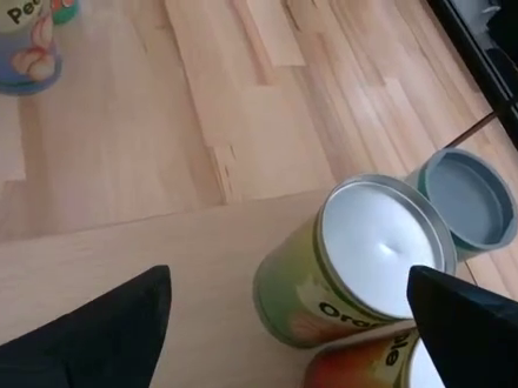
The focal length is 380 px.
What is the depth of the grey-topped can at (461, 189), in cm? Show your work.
Physical span ≈ 6.3 cm
Edges: (436, 152), (500, 247)
Span in pixels = √((500 − 436)² + (247 − 152)²) = 115 px
Distance from the camera = focal length × physical span / span in pixels = 380 × 6.3 / 115 = 20.8 cm
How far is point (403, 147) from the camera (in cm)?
40.7
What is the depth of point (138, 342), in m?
0.084
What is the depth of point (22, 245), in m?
0.211
